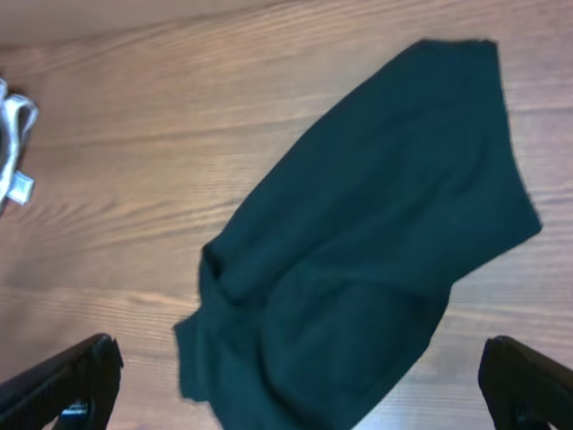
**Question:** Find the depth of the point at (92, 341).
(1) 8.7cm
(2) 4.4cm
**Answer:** (1) 8.7cm

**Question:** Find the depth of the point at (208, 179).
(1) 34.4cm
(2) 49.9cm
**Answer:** (2) 49.9cm

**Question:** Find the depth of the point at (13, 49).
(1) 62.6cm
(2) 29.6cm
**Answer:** (1) 62.6cm

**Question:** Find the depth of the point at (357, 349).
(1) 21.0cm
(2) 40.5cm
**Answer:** (2) 40.5cm

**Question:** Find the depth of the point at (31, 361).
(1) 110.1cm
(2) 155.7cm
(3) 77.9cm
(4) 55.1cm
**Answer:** (4) 55.1cm

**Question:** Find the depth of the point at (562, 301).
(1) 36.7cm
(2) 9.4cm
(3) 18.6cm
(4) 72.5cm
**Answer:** (1) 36.7cm

